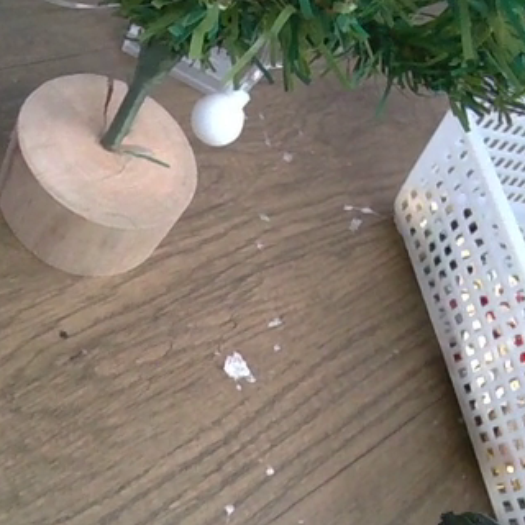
Side to side, the width of the white bulb is about 1.5 centimetres.
The white bulb appears at a camera distance of 18.7 centimetres.
